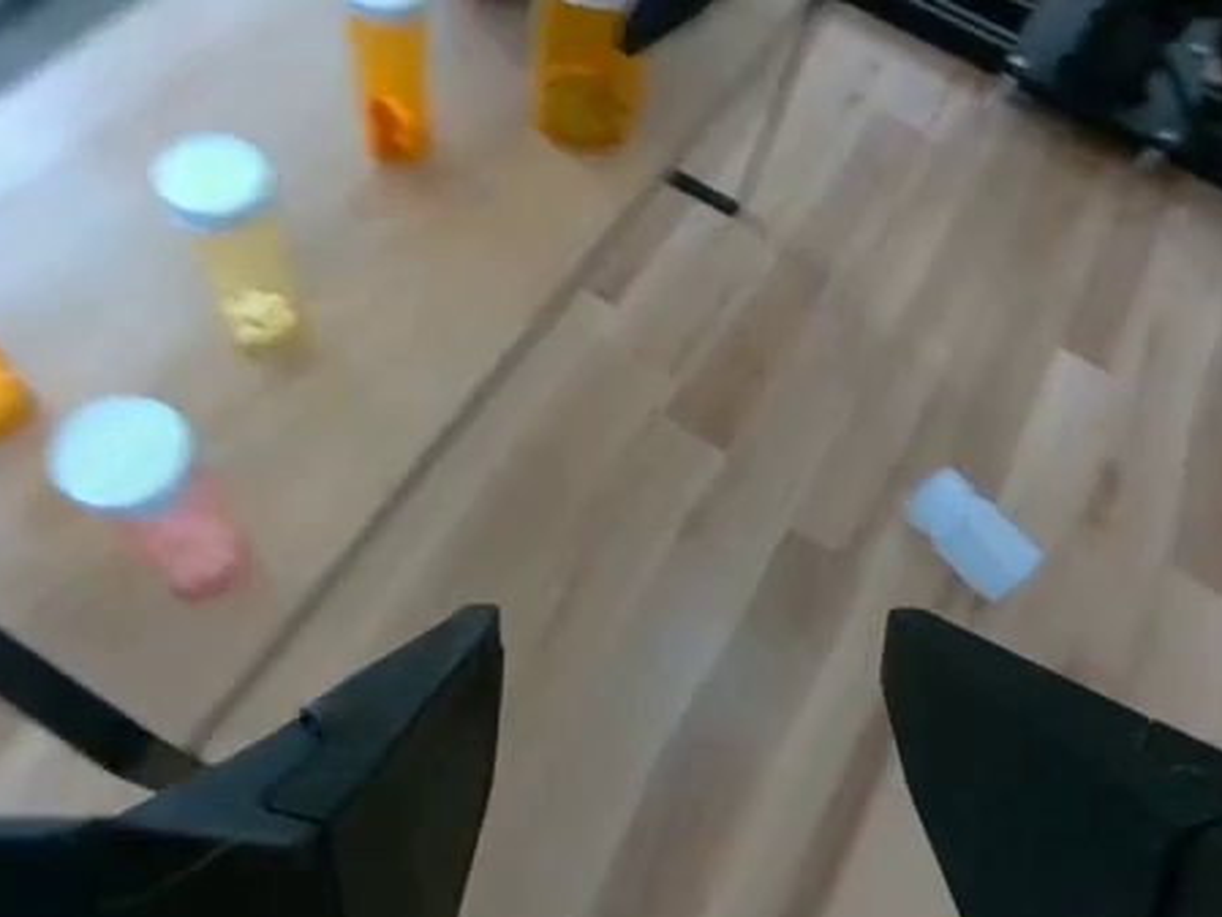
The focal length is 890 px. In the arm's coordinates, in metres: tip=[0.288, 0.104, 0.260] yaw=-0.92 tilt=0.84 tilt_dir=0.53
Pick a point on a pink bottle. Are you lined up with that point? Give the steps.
Pink bottle: pixel (151, 491)
Where the gripper would land if it went straight down: (567, 866)
Error right in the picture ≈ -0.100 m
Error up in the picture ≈ 0.050 m
Picture right, in the arm's axes = (cos(yaw), sin(yaw)) = (cos(-0.92), sin(-0.92)) = (0.606, -0.796)
Picture up, in the arm's axes = (-sin(yaw), cos(yaw)) = (0.796, 0.606)
Move = error right × picture right + error up × picture up = -0.100 × (0.606, -0.796) + 0.050 × (0.796, 0.606) = (-0.021, 0.110) m
Goal = tip + move = (0.288, 0.104) + (-0.021, 0.110) = (0.267, 0.214) m
Distance to move = √((-0.021)² + 0.110²) = 0.112 m
Lined up (within 0.02 m)? 0.112 ≥ 0.02, so no
